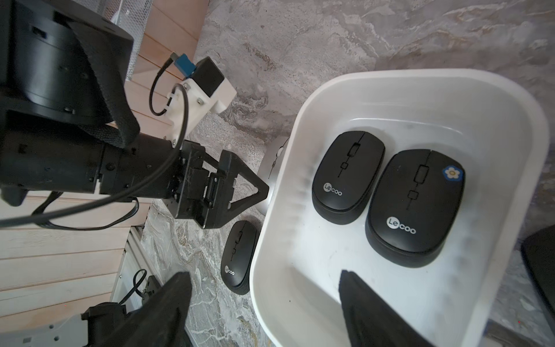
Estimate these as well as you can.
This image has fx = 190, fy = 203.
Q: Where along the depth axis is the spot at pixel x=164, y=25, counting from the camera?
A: 505 mm
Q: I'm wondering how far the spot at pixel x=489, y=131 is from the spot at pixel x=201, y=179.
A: 236 mm
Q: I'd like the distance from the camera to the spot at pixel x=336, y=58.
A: 264 mm
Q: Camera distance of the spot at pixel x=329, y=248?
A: 224 mm
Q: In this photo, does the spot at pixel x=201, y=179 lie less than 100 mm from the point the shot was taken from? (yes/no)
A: no
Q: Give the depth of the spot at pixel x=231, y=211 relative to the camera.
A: 180 mm
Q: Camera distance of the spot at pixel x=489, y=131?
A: 152 mm
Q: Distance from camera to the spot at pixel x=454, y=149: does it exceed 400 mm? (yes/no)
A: no
